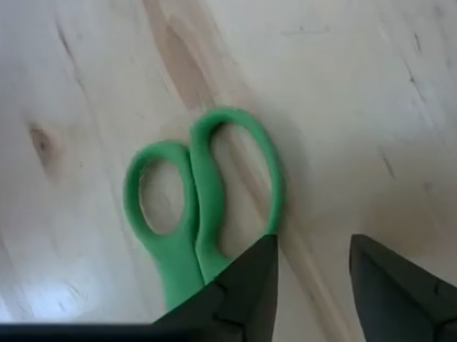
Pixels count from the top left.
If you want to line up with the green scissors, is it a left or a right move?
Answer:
left
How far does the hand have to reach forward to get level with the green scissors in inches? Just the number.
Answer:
0.4
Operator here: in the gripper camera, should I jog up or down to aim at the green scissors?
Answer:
down
